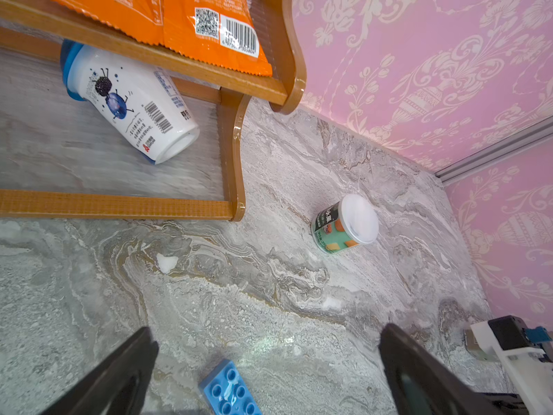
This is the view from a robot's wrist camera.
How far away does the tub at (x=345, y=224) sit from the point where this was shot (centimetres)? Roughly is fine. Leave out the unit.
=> 30
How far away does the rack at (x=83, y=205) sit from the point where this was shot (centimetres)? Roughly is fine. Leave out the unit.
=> 20
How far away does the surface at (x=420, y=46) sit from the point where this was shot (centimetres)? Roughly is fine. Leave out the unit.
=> 41
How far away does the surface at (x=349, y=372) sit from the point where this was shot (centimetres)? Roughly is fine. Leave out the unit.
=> 30
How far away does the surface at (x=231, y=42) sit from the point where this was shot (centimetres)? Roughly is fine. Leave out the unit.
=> 16
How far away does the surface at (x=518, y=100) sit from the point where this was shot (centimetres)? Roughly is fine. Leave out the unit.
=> 53
